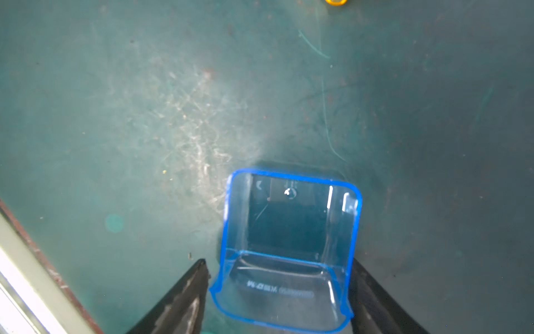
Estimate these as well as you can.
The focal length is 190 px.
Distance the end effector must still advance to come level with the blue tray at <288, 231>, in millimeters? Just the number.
12
